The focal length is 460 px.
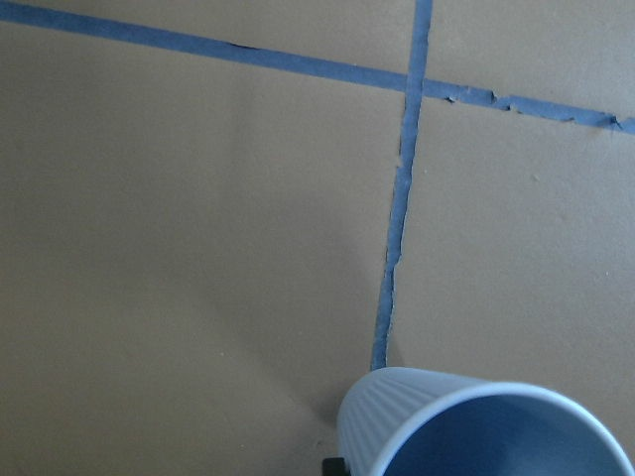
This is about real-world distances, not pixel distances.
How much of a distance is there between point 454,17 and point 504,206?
113mm

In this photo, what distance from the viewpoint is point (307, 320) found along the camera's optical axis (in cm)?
25.2

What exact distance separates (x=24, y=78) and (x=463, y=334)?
0.271 metres

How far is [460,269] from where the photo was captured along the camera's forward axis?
0.266m

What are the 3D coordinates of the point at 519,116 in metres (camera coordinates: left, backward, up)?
(-0.118, -0.271, 0.073)

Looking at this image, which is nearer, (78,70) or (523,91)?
(78,70)

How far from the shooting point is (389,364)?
25.9 centimetres

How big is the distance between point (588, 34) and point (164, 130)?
0.256 meters

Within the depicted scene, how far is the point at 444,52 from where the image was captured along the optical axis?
0.264 metres

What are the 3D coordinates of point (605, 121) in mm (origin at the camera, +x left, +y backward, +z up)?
(-175, -280, 73)

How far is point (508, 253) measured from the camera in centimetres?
27.0

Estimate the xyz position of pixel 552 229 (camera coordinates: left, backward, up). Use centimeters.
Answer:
(-13.9, -27.4, 0.7)

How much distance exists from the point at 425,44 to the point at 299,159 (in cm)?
9.9

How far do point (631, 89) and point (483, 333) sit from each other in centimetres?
17.7

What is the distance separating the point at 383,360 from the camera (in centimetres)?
25.9

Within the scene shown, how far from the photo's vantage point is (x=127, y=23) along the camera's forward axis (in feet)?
0.783

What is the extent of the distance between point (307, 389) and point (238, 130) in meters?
0.145

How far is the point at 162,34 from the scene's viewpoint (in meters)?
0.241

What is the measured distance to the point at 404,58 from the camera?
0.855 feet
